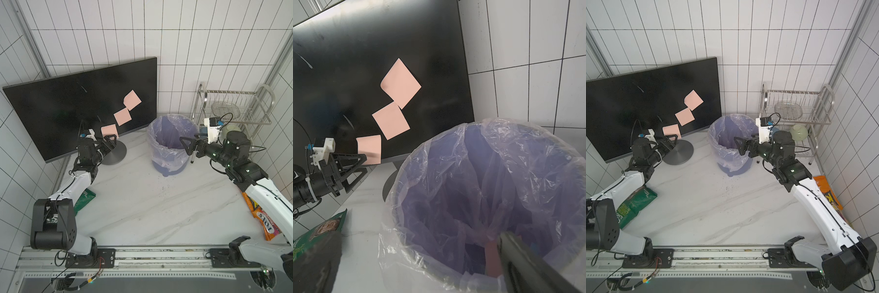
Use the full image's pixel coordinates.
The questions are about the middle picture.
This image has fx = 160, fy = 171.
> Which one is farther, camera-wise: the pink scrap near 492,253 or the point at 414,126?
That's the point at 414,126.
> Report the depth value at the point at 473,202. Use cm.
Estimated at 40.7 cm.
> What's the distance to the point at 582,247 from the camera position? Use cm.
Maybe 15.4 cm.
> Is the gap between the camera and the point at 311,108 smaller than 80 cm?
Yes.
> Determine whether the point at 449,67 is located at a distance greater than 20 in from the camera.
No.
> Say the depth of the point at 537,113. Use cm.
46.4 cm.
